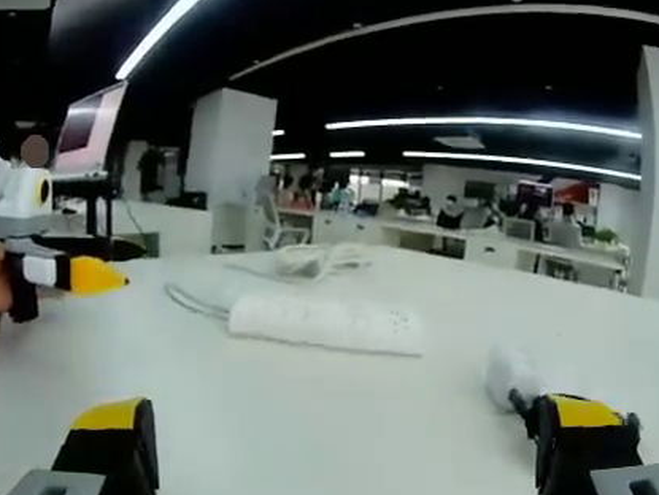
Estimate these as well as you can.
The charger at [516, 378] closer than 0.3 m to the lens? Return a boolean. true
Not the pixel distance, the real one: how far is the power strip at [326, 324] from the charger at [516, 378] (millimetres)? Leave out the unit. 193
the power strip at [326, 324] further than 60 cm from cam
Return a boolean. false
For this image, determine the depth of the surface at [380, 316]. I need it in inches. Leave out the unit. 13.6
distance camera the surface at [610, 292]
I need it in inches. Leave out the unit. 27.0
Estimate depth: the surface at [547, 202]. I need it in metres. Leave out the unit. 4.208
